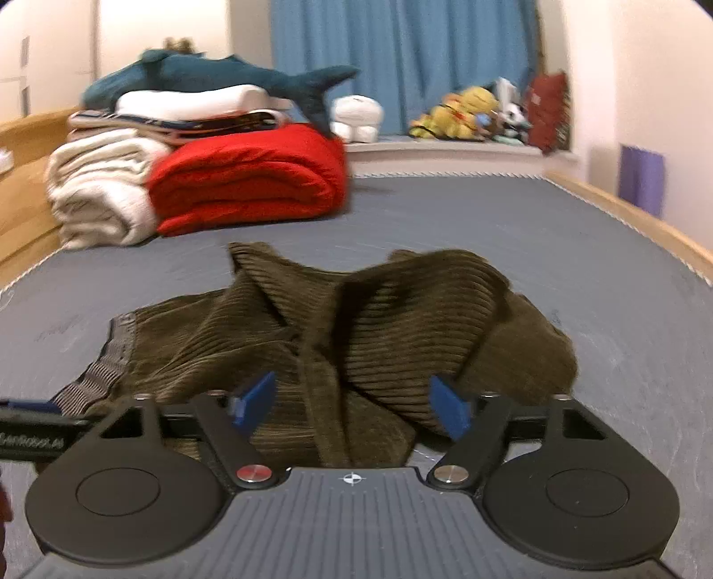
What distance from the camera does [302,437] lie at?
243 millimetres

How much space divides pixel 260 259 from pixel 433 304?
23.8 centimetres

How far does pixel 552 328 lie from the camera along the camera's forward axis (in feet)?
0.97

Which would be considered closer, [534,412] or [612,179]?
[534,412]

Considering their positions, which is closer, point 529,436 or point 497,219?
point 529,436

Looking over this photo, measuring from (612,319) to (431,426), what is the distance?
1.077 ft

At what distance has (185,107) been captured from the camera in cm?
77.9

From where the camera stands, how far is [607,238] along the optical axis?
0.60m

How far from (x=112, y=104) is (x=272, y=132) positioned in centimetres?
67.7

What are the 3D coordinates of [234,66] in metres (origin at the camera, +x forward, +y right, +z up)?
(0.820, -0.385, 0.743)

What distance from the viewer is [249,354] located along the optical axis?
0.31 m

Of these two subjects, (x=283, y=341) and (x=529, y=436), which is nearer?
(x=529, y=436)

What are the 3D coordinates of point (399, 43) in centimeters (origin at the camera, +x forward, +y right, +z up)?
(145.7, 25.6, 143.6)

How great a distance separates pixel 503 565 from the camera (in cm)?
3.2

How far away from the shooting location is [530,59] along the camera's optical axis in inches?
54.53

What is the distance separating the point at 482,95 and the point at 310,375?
1469 millimetres

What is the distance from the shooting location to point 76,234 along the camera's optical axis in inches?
34.41

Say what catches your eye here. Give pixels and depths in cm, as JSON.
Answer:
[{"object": "blue curtain", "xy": [401, 58], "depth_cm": 150.1}]
